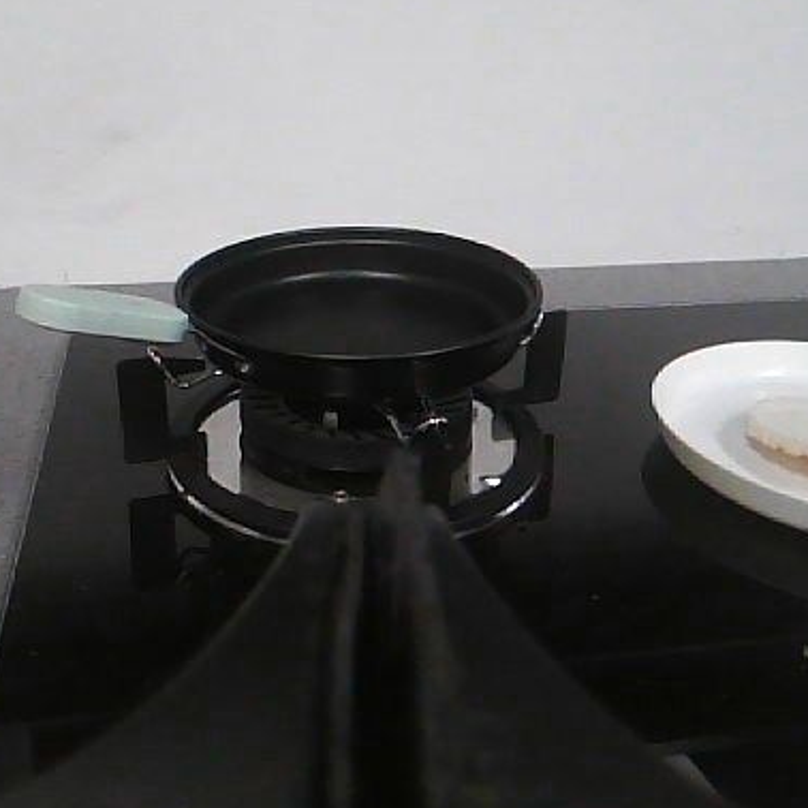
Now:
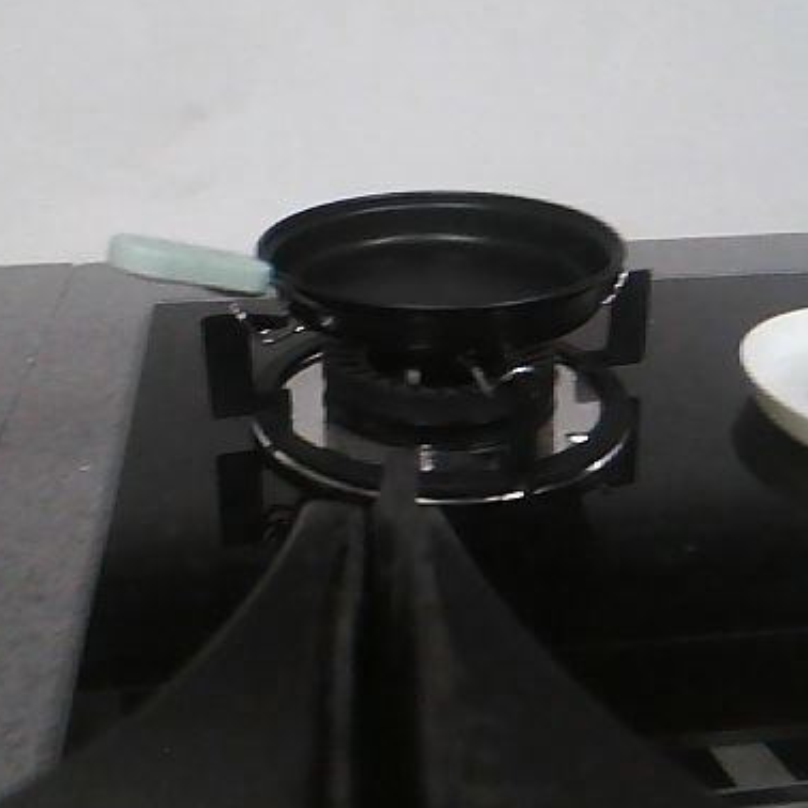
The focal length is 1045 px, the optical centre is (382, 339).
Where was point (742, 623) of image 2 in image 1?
[645, 675]
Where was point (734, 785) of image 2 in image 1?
out of view
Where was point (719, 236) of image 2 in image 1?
[636, 263]
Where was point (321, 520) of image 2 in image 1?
on the gripper
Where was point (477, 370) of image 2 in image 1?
[393, 419]
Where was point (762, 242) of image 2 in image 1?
[677, 270]
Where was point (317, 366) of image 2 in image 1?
[235, 405]
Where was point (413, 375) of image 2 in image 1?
[331, 417]
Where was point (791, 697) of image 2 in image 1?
[689, 754]
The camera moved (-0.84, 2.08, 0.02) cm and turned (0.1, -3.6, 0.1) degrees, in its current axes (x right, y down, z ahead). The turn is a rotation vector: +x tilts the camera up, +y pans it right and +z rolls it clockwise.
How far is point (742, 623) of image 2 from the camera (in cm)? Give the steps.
Same point in image 1: (645, 675)
Lens distortion: small
Corrected for the turn = (645, 675) rotated by (-0.1, 3.6, -0.1) degrees = (717, 683)
Disparity in y = 683 - 623 = 60 px
Pixels from centre = 683 - 339 = 344 px
Depth = (focal length * move down - pixels from centre * move ahead) / disparity = (1045 * 2.08 - 344 * 0.02) / 60 = (2173.6 - 6.88) / 60 = 2166.72 / 60 = 36.1 cm
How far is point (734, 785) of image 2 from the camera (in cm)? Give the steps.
Same point in image 1: out of view, so can't triangulate
Depth ≈ 29.4 cm
